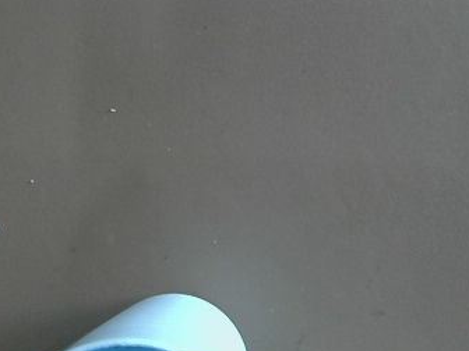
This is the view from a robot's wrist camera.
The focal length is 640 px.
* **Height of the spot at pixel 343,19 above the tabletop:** 0.0 cm.
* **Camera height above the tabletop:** 25.2 cm.
